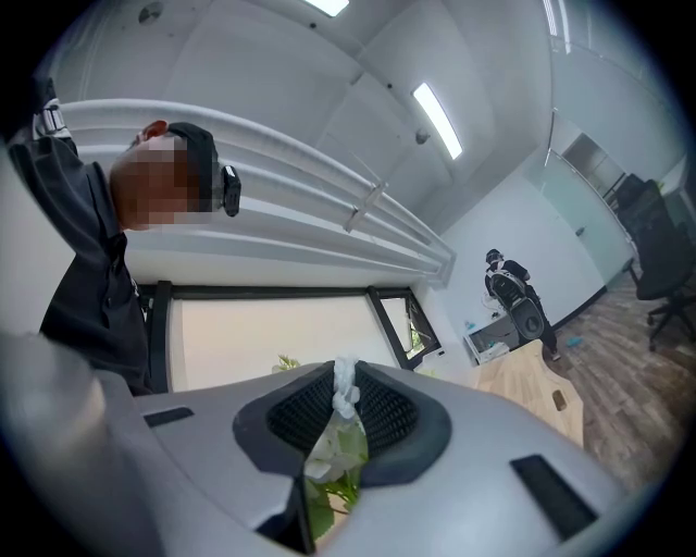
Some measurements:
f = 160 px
### How far apart are the point at (294, 309) and the point at (411, 194) in real space, point to point?
A. 633 cm
B. 417 cm
C. 275 cm
D. 959 cm
C

### What's the distance to the point at (470, 317) from the camera position?
A. 119 cm
B. 166 cm
C. 326 cm
D. 233 cm
D

### is the point at (334, 248) behind the point at (411, 194) depth-wise
A. Yes
B. No
B

### Any idea how far the point at (470, 317) is from the point at (451, 282)?
A. 33 cm
B. 68 cm
B

### Which is the closer of the two, the point at (294, 309) or the point at (448, 334)?
A. the point at (448, 334)
B. the point at (294, 309)
B

### How far is the point at (259, 350) from where the picture was taken?
A. 43 cm
B. 85 cm
B

### Could you work out the distance between the point at (448, 334) and the point at (259, 350)?
A. 73 cm
B. 351 cm
C. 208 cm
D. 123 cm
C

